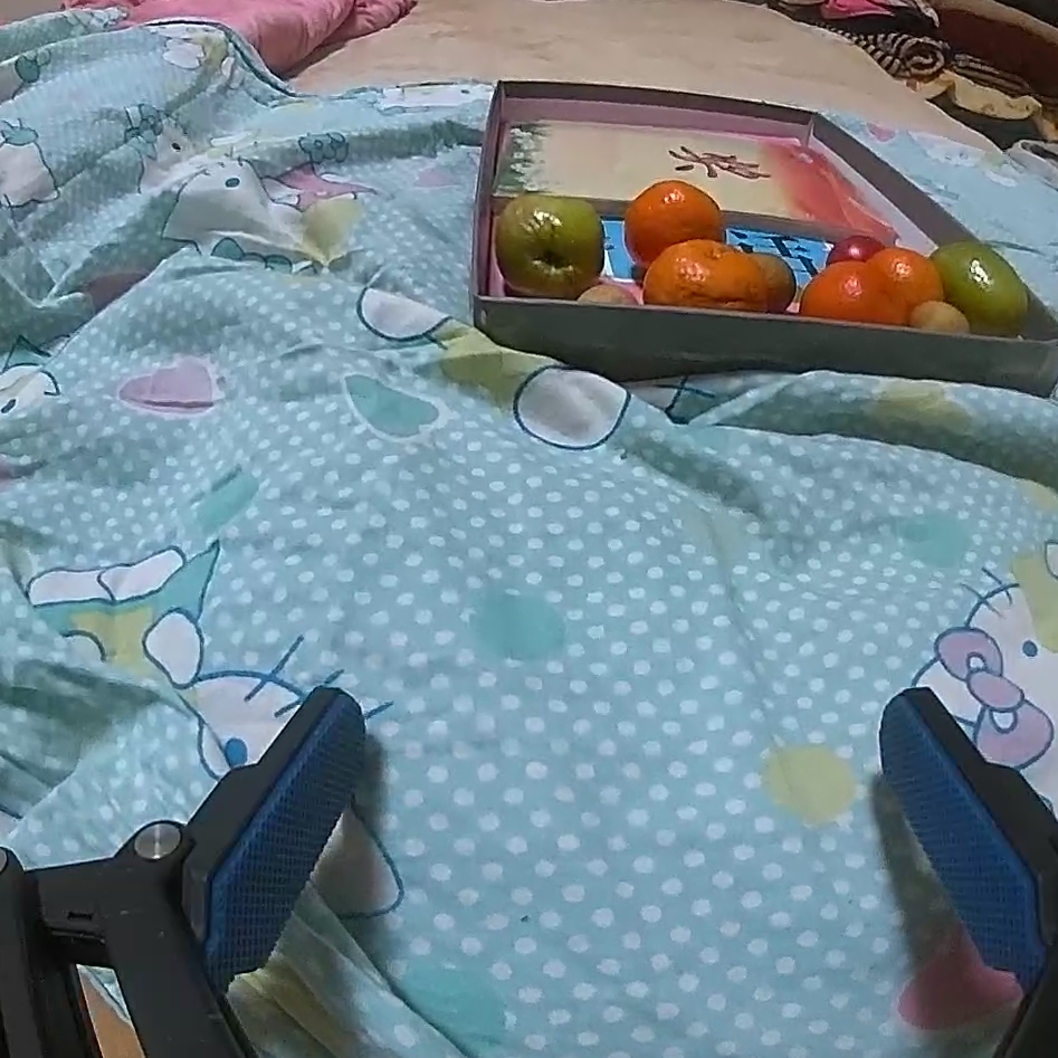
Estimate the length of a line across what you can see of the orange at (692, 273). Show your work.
Actual size ≈ 4.0 cm
Endpoints: (645, 270), (766, 278)
Size in the image = √((766 - 645)² + (278 - 270)²) = 121 px
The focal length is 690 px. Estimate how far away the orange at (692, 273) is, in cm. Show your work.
Distance from the camera = focal length · actual size / size in the image = 690 · 4.0 / 121 = 22.8 cm
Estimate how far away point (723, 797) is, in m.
0.124
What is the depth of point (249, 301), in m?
0.180
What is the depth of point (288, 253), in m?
0.249
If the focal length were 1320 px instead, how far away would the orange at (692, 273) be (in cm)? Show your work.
Distance from the camera = focal length · actual size / size in the image = 1320 · 4.0 / 121 = 43.6 cm
